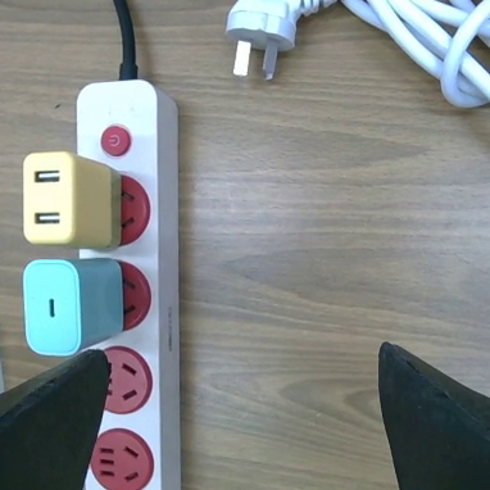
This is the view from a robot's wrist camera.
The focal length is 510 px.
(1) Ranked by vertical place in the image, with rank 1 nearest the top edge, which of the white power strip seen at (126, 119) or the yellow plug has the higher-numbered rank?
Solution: The yellow plug.
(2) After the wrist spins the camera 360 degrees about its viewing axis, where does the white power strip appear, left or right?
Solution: Left.
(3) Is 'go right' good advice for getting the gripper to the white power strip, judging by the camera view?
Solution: No.
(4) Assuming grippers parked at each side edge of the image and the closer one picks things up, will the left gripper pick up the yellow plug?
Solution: Yes.
